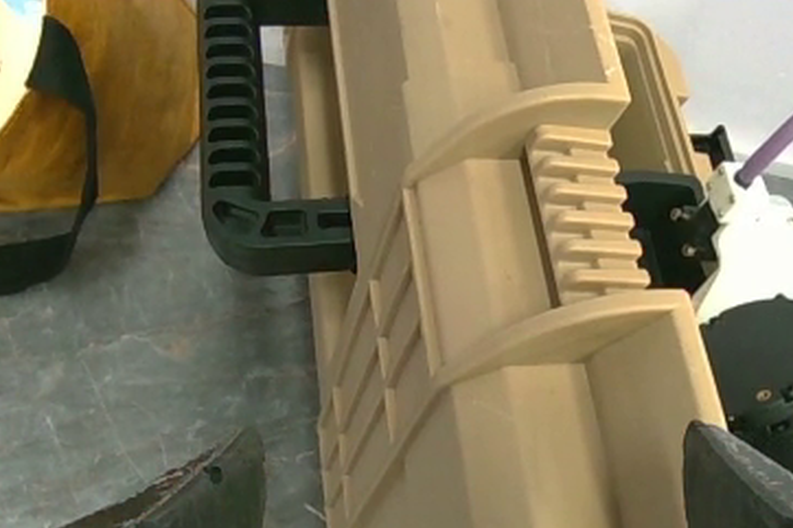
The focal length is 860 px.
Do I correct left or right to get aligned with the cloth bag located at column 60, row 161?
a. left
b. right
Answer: a. left
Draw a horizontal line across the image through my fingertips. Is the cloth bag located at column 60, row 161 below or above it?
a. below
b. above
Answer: b. above
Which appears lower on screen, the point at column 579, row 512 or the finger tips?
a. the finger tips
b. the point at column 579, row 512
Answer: b. the point at column 579, row 512
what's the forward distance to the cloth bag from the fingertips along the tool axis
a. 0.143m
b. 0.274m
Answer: b. 0.274m
